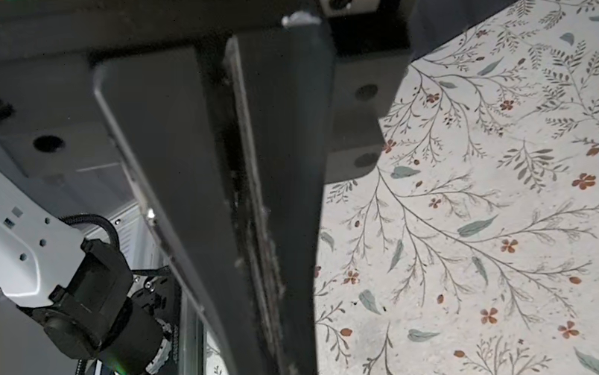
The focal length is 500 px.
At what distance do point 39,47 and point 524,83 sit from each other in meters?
0.517

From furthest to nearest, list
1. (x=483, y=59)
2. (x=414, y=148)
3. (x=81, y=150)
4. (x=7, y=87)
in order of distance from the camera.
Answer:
(x=483, y=59)
(x=414, y=148)
(x=81, y=150)
(x=7, y=87)

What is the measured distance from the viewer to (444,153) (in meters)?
0.513

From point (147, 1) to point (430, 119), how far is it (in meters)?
0.492

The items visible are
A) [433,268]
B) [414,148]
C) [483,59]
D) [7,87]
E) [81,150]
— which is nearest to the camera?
[7,87]

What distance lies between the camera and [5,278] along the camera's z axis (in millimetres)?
405

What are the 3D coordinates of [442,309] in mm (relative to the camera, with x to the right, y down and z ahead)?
(115, 93, 396)

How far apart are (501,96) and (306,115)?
48.2 centimetres

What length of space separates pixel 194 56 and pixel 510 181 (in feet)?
1.341

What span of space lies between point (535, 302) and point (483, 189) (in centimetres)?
12.2

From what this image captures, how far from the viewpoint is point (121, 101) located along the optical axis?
0.305 ft

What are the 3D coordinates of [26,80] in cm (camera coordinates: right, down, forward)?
(-5.1, -1.8, 9.8)

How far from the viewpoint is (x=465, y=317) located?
1.249ft

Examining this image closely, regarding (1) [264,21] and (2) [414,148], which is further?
(2) [414,148]

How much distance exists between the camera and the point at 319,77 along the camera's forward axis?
0.100 m

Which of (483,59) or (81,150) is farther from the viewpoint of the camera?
(483,59)

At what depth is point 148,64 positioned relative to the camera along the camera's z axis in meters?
0.095

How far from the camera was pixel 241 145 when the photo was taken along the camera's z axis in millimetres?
99

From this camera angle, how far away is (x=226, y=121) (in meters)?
0.100

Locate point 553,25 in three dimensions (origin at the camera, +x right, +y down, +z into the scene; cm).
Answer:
(27.8, -16.3, 56.0)

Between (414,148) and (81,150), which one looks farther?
(414,148)

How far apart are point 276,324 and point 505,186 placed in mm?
403

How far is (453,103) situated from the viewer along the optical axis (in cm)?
55.8
